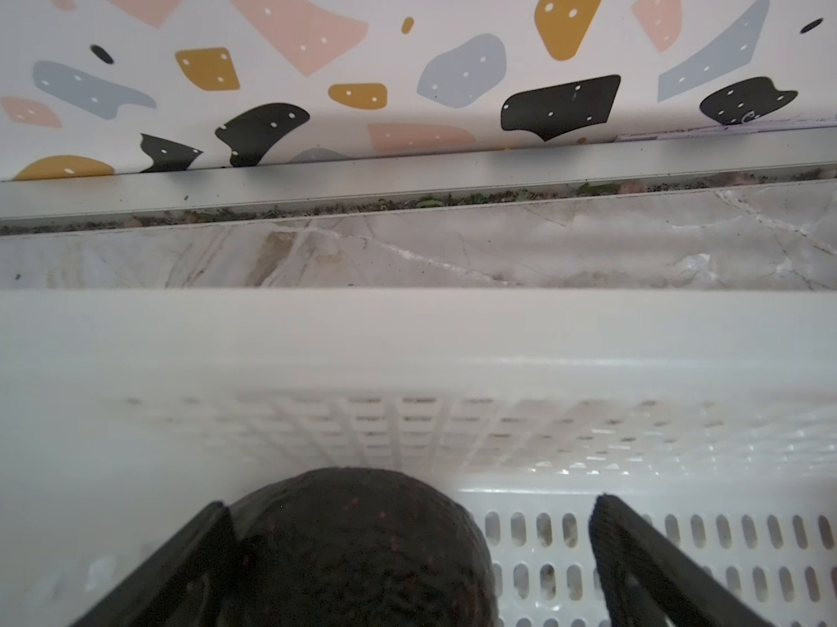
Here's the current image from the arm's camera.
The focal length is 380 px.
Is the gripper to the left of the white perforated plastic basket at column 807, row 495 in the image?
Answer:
Yep.
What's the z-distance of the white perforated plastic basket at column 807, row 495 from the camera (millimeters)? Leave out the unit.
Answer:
146
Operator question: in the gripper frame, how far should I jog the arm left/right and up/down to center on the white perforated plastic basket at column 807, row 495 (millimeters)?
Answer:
right: 156 and down: 39
